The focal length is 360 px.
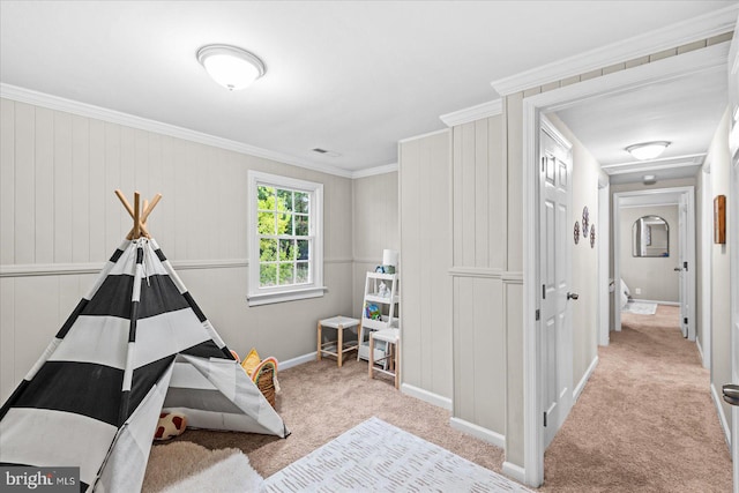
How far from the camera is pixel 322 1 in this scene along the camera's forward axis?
1517 millimetres

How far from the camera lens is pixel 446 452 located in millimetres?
2438

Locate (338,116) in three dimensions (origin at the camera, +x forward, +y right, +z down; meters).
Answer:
(2.85, -0.25, -1.05)

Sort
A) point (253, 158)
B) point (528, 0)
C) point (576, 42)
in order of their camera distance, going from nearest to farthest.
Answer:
point (528, 0)
point (576, 42)
point (253, 158)

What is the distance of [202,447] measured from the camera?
2455mm

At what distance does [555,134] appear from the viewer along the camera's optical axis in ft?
8.32

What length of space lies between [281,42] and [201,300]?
8.08 ft

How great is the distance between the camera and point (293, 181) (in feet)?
13.7

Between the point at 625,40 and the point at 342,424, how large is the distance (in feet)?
9.93

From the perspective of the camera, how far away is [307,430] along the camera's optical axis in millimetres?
2707

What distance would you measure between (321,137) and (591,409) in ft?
11.2

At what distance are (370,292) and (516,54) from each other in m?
3.25

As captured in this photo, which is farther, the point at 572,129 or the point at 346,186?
the point at 346,186

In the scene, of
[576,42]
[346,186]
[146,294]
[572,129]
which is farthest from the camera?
[346,186]

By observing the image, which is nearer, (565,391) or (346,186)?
(565,391)

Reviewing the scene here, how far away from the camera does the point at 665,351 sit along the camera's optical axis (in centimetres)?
465

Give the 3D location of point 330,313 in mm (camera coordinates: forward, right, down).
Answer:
(4648, -506, 876)

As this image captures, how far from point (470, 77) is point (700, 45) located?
1.07 meters

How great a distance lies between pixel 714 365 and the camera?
3.08 meters

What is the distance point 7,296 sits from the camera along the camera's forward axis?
7.73 feet

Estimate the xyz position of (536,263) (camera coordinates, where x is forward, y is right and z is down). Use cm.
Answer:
(213, 100, 10)

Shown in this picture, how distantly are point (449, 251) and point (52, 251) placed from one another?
9.59 ft

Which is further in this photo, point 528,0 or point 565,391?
point 565,391
